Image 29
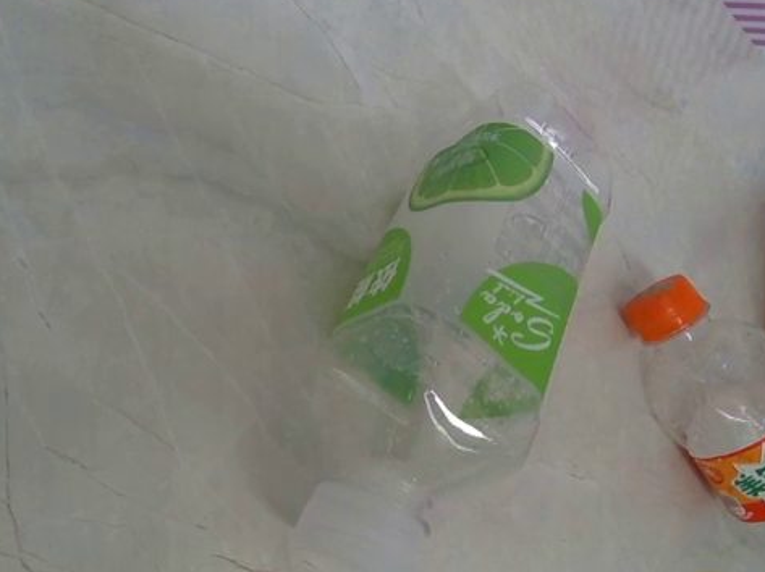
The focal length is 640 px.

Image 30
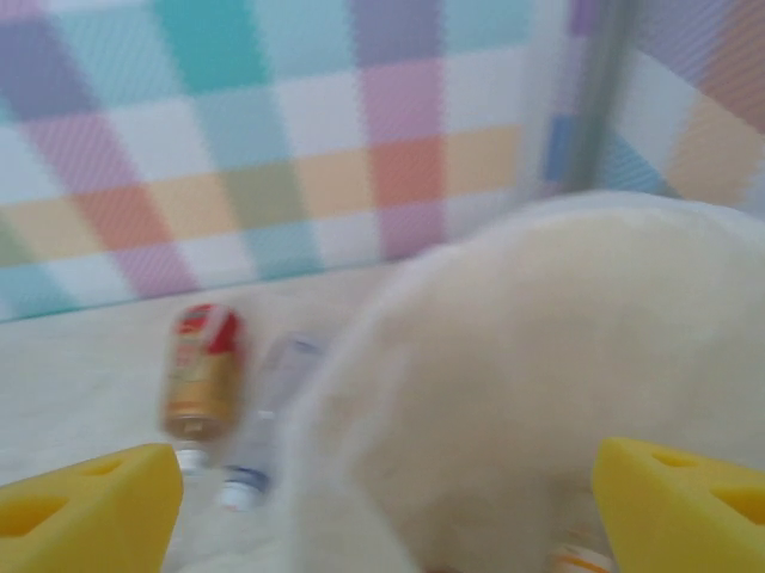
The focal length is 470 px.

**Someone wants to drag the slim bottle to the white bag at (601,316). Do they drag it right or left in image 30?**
right

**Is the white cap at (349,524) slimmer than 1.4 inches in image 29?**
yes

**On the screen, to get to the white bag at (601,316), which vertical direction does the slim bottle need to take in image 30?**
up

